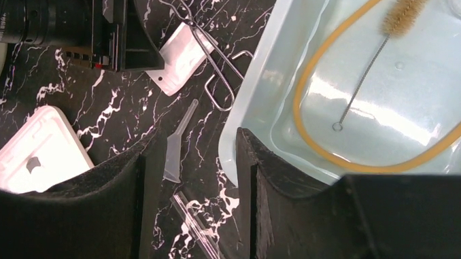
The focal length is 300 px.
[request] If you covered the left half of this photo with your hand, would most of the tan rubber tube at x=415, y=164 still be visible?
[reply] yes
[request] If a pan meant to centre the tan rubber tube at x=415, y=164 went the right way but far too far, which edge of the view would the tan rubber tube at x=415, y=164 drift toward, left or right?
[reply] left
